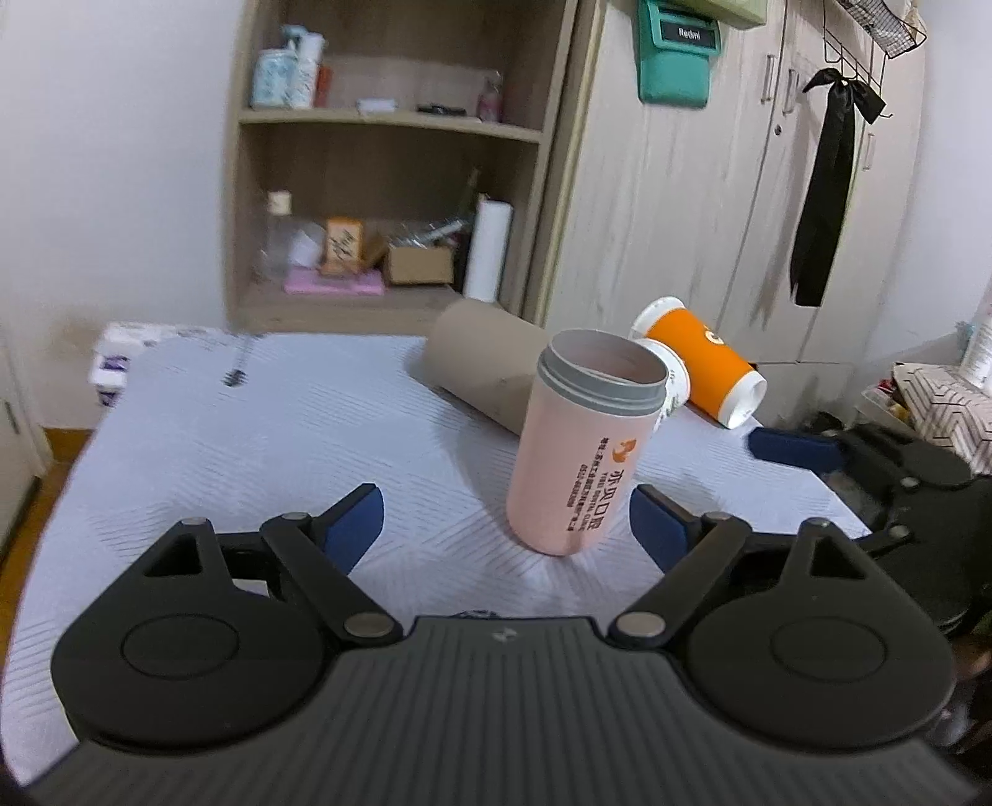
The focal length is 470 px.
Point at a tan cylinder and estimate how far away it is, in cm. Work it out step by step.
Pixel: (480, 354)
Opposite edges: (466, 402), (509, 314)
Size in the image = sqrt((509 - 466)**2 + (402 - 314)**2) = 98 px
Real size ~ 7.1 cm
Depth = focal length * real size / size in the image = 470 * 7.1 / 98 = 34.1 cm
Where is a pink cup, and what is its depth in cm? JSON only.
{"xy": [597, 395], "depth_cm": 18.7}
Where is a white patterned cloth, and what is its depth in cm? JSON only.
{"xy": [325, 415], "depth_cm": 31.4}
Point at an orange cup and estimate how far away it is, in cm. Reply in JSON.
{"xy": [728, 387], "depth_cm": 38.3}
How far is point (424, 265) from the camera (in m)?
0.804
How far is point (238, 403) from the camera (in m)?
0.304
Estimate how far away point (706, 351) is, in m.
0.406
